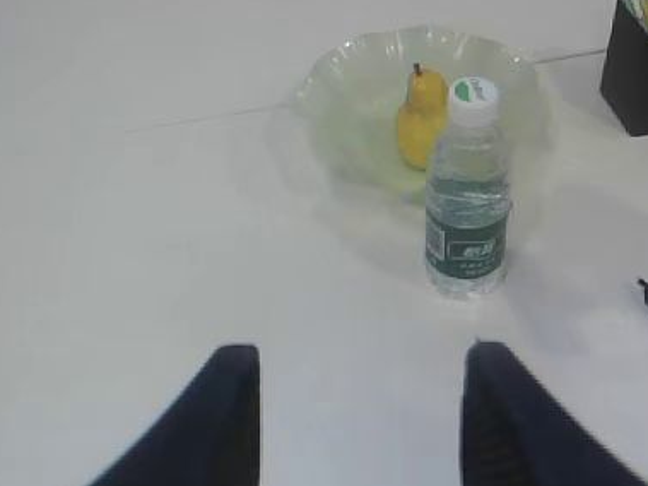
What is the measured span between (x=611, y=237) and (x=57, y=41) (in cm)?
60.7

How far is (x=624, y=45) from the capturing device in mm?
714

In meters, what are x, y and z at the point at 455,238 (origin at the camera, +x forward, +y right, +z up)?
(0.576, 0.091, 0.003)

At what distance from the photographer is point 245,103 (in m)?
0.81

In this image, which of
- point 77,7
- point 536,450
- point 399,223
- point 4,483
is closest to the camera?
point 536,450

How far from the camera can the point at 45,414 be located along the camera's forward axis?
0.59m

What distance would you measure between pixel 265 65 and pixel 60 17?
260mm

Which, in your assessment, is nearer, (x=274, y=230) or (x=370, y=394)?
(x=370, y=394)

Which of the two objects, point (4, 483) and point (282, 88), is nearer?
point (4, 483)

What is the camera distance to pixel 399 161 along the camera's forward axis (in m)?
0.73

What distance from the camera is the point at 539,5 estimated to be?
34.96 inches

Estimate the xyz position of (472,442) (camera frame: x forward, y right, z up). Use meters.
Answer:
(0.112, 0.020, -0.026)

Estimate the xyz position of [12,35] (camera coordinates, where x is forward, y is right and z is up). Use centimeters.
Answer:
(91.8, -33.9, 22.7)

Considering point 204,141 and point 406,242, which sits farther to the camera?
point 204,141

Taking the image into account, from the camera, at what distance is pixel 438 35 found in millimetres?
781

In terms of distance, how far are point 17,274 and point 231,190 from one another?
0.601 ft

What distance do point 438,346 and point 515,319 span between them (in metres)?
0.06

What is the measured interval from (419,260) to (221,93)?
0.29 meters

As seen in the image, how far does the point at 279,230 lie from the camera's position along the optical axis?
2.270ft

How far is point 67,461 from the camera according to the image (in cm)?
56.7

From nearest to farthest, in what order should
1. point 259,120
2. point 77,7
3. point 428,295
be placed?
point 428,295, point 259,120, point 77,7

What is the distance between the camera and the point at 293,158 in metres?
0.75

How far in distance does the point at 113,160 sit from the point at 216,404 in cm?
69.7
